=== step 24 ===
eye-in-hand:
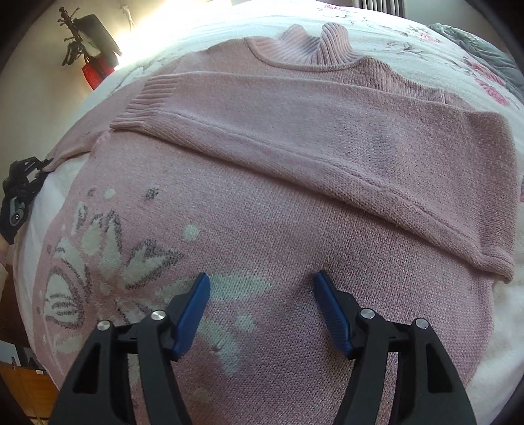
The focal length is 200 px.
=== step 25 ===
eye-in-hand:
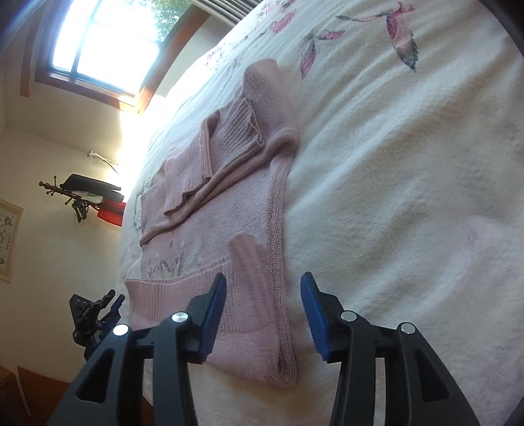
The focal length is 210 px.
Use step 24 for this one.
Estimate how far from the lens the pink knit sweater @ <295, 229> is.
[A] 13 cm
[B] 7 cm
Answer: [A] 13 cm
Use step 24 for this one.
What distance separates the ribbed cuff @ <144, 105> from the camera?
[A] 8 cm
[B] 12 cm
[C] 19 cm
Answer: [C] 19 cm
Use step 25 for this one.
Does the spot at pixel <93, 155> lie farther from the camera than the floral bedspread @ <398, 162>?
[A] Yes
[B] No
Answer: [A] Yes
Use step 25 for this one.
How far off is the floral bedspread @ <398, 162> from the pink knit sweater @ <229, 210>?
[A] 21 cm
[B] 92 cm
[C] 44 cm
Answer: [A] 21 cm
